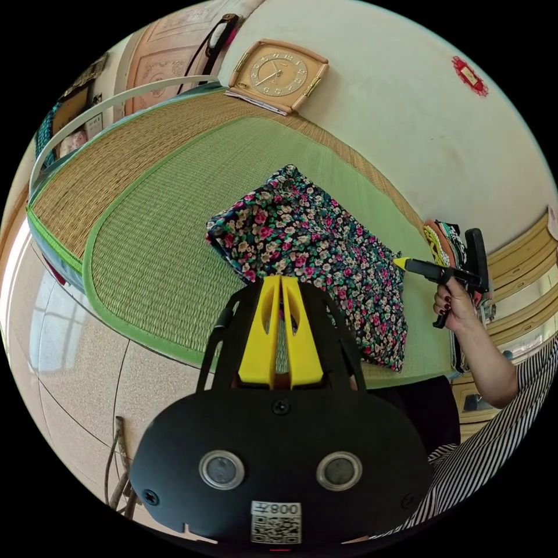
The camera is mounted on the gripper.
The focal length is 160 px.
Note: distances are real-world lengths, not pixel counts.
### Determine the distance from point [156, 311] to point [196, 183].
They're about 26.0 centimeters apart.

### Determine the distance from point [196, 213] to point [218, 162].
They're about 18.3 centimeters apart.

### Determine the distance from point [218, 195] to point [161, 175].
They're about 14.1 centimeters apart.

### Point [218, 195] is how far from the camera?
Depth: 28.5 centimeters.

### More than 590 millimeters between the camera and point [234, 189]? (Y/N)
N

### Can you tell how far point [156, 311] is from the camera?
Maybe 17.7 centimeters.

